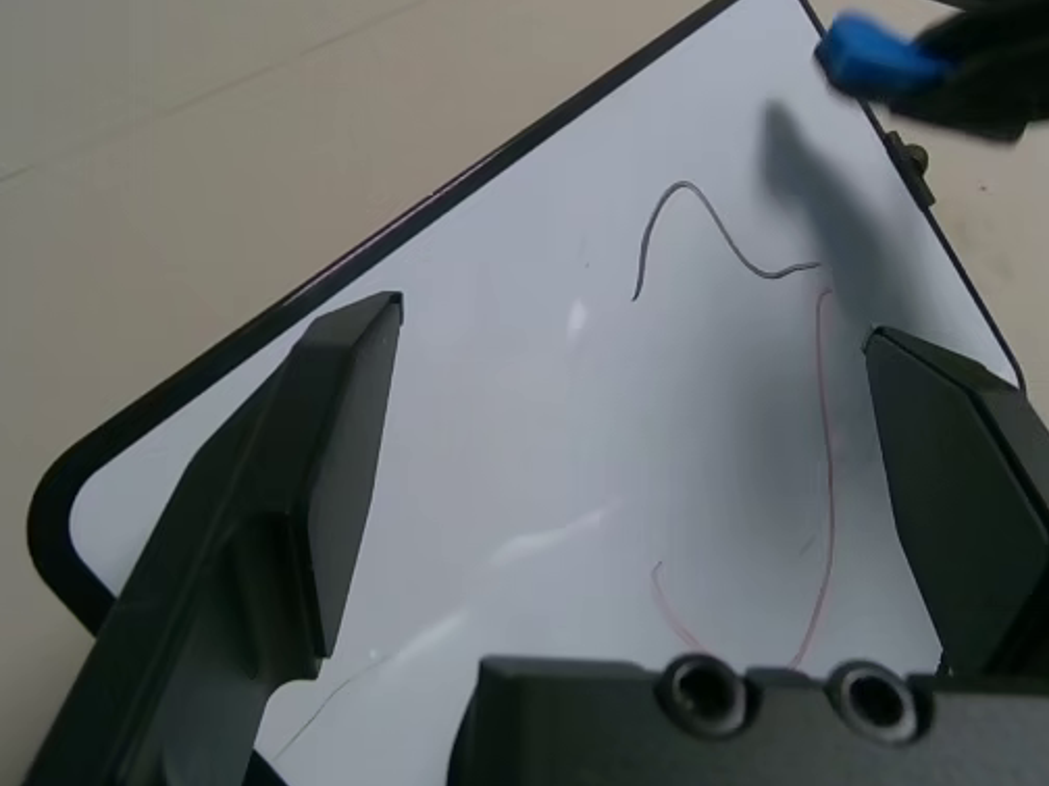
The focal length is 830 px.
Input: With scissors working down from the picture's top, which of the blue eraser or the thin red scribble do they reach first?
Output: The blue eraser.
Input: After a quarter turn clockwise, is the thin red scribble above or below the blue eraser?
Output: Above.
Input: Scanning the image like a line of Arabic text, which would you come to first, the thin red scribble or the blue eraser?
Output: The blue eraser.
